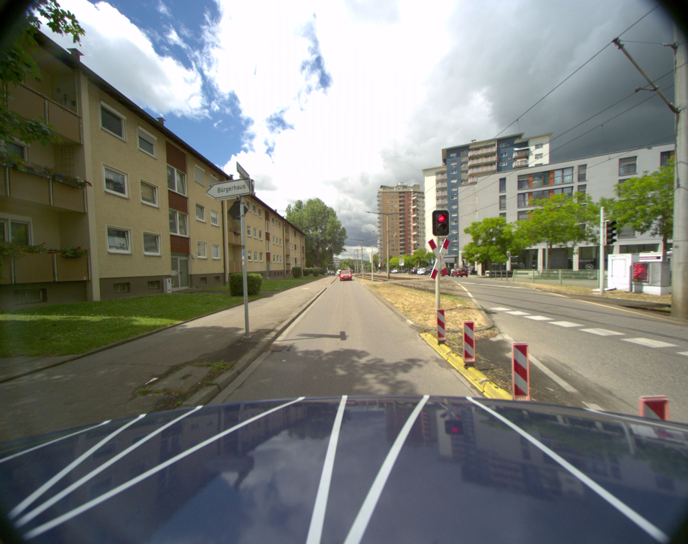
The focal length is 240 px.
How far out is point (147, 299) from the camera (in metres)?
11.6

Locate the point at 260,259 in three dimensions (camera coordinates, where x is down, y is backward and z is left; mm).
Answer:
(-1872, -29560, 10401)

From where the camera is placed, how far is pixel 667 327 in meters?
6.04

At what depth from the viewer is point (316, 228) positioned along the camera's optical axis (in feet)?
233

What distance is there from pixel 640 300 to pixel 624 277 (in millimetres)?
1934

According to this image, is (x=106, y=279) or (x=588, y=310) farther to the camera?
(x=106, y=279)

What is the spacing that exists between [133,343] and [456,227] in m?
85.6

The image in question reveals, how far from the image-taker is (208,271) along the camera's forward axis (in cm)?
1872

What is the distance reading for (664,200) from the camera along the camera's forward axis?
43.9 feet

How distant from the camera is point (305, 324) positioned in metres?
7.75

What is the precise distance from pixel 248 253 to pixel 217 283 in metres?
6.58

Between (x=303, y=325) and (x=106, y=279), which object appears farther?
(x=106, y=279)

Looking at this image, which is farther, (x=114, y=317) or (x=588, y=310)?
(x=588, y=310)

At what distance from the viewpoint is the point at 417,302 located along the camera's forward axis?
11.1 metres

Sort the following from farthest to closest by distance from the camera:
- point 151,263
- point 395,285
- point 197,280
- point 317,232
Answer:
point 317,232 → point 395,285 → point 197,280 → point 151,263

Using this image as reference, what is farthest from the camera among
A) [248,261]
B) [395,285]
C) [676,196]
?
[248,261]

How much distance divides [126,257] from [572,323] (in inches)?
705

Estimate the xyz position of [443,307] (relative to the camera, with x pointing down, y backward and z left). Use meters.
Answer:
(1.25, -9.09, -3.71)

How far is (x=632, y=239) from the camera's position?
3213cm

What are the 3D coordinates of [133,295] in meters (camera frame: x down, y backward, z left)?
(1.04, -12.20, 10.70)

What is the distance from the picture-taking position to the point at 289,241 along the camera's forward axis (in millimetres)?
44554

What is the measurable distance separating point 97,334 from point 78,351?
4.28 feet

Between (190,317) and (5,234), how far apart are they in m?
7.36
